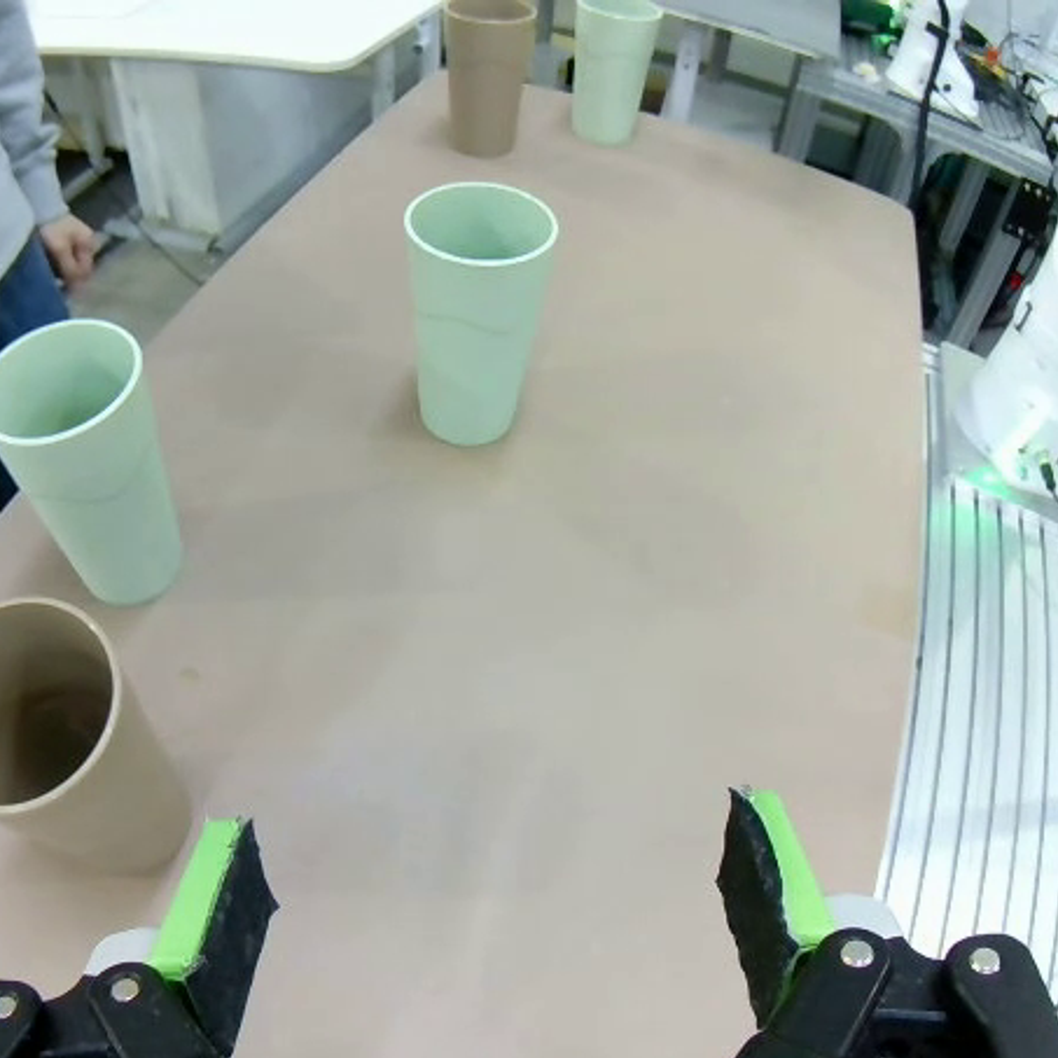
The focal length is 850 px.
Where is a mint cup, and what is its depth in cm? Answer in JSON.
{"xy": [479, 234], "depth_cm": 50.2}
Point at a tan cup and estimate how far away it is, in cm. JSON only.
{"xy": [489, 33], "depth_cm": 66.8}
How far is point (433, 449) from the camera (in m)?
0.571
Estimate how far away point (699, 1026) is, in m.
0.362
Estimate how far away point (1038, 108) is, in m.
1.451
